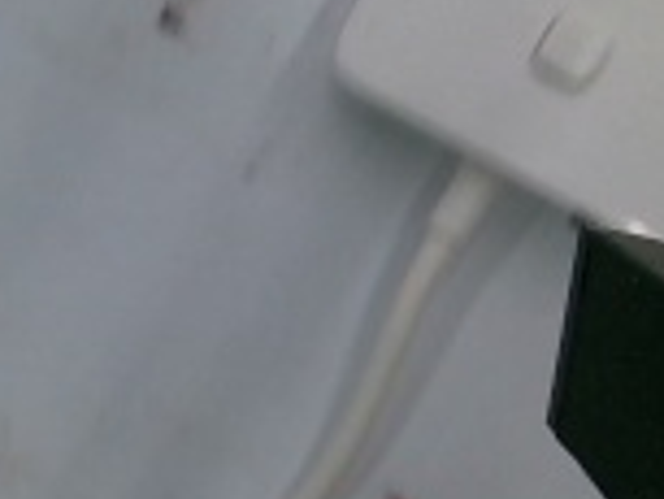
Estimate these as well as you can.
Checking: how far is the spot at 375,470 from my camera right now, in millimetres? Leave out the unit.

238

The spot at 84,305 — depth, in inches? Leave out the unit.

9.3

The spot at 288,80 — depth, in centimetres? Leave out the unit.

23.4

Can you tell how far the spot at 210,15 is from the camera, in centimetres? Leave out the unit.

23.3

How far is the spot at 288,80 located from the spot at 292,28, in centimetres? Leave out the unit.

1.3

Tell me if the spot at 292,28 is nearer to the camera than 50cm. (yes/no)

Yes.

